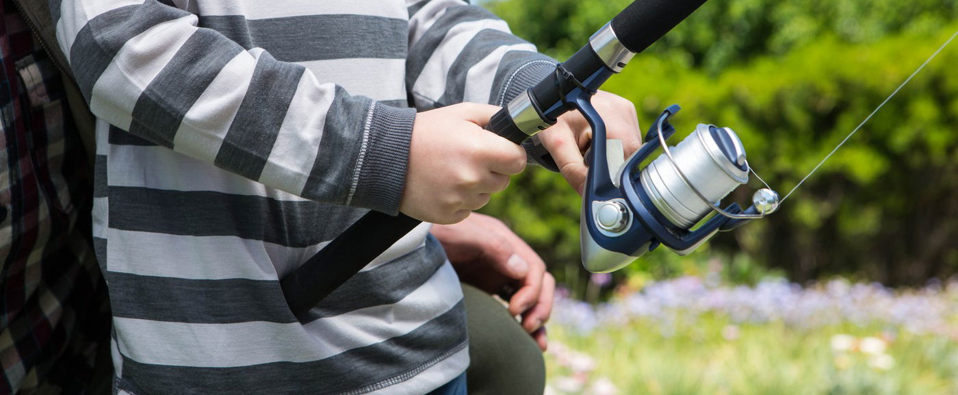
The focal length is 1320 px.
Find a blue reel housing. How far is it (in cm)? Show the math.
Pixel: (633, 205)
Edges: (576, 100), (677, 252)
Span in pixels = √((677 - 576)² + (252 - 100)²) = 182 px
True span ≈ 10.7 cm
Distance = focal length × true span / span in pixels = 1320 × 10.7 / 182 = 77.6 cm
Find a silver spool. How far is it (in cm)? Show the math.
Pixel: (698, 175)
Edges: (655, 206), (740, 141)
Span in pixels = √((740 - 655)² + (206 - 141)²) = 107 px
True span ≈ 6.1 cm
Distance = focal length × true span / span in pixels = 1320 × 6.1 / 107 = 75.3 cm
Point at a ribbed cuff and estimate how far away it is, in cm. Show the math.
Pixel: (384, 158)
Edges: (375, 209), (394, 107)
Span in pixels = √((394 - 375)² + (209 - 107)²) = 104 px
True span ≈ 6.2 cm
Distance = focal length × true span / span in pixels = 1320 × 6.2 / 104 = 78.7 cm
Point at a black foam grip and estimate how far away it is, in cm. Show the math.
Pixel: (343, 259)
Edges: (287, 300), (404, 215)
Span in pixels = √((404 - 287)² + (300 - 215)²) = 145 px
True span ≈ 9.2 cm
Distance = focal length × true span / span in pixels = 1320 × 9.2 / 145 = 83.8 cm
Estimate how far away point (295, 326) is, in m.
0.852
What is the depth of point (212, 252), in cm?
84.2
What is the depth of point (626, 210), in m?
0.762
